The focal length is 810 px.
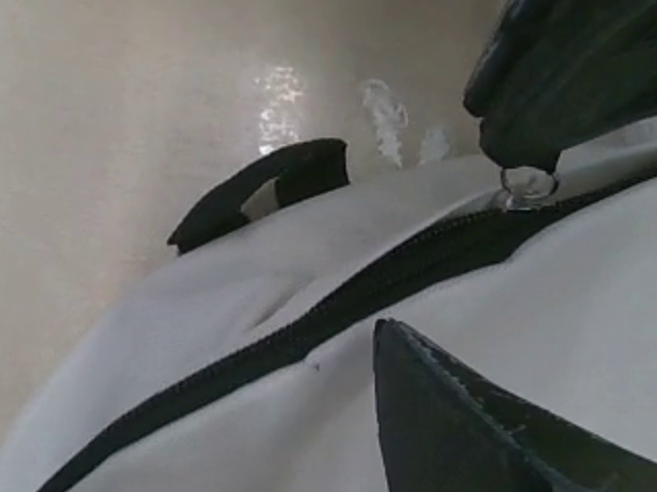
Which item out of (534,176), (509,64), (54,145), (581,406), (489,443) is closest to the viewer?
(489,443)

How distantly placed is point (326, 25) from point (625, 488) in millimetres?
234

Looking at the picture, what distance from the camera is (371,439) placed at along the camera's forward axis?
0.742 ft

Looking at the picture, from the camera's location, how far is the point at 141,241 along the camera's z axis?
0.902 feet

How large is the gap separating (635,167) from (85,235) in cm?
17.5

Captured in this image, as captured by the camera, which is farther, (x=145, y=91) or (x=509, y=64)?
(x=145, y=91)

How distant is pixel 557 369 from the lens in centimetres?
23.2

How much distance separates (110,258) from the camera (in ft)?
0.90

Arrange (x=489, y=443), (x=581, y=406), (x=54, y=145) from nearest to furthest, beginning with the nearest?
(x=489, y=443) → (x=581, y=406) → (x=54, y=145)

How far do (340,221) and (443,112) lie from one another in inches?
2.67

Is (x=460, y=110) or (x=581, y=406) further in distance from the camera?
(x=460, y=110)

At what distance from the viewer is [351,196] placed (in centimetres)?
25.2

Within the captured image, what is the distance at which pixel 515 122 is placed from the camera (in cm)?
15.2

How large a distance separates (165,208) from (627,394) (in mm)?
155

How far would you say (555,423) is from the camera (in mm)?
104

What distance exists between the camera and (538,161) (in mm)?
166

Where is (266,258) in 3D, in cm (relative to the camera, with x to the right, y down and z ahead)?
(-1.9, 0.4, 24.0)

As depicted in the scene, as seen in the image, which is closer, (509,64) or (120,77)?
(509,64)

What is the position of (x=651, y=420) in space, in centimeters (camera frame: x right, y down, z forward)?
(8.9, 4.9, 24.0)

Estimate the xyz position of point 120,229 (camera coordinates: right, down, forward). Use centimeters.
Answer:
(-7.3, -0.6, 27.5)

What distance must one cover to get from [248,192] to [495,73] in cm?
12.5

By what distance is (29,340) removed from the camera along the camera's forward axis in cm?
26.8
